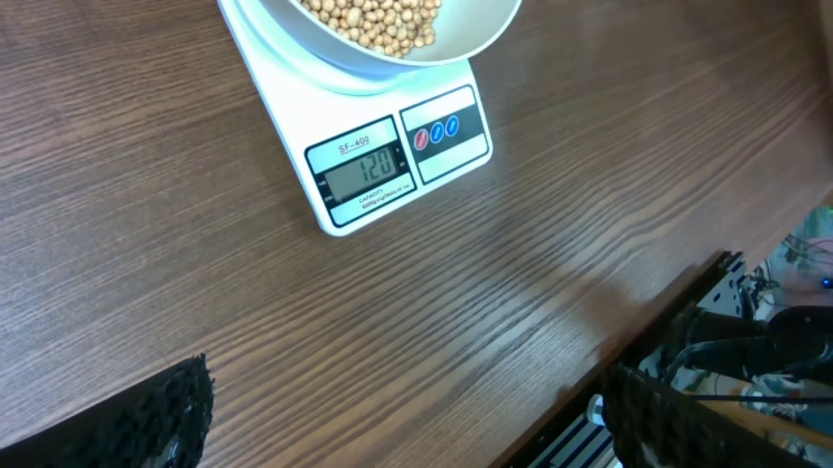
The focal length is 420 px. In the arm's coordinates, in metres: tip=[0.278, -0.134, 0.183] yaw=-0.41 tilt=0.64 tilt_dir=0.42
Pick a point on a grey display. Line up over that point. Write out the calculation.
Grey display: at (371, 169)
Going straight down, the gripper lands at: (278, 286)
Gap right in the picture ≈ 0.057 m
Gap up in the picture ≈ 0.077 m
Picture right, in the arm's axes = (cos(yaw), sin(yaw)) = (cos(-0.41), sin(-0.41)) = (0.917, -0.399)
Picture up, in the arm's axes = (-sin(yaw), cos(yaw)) = (0.399, 0.917)
Move = gap right · picture right + gap up · picture up = 0.057 · (0.917, -0.399) + 0.077 · (0.399, 0.917) = (0.083, 0.048) m
New position = tip + move = (0.278, -0.134) + (0.083, 0.048) = (0.361, -0.086) m
Distance to move = √(0.083² + 0.048²) = 0.096 m
Lined up already (within 0.02 m)? 0.096 ≥ 0.02, so no
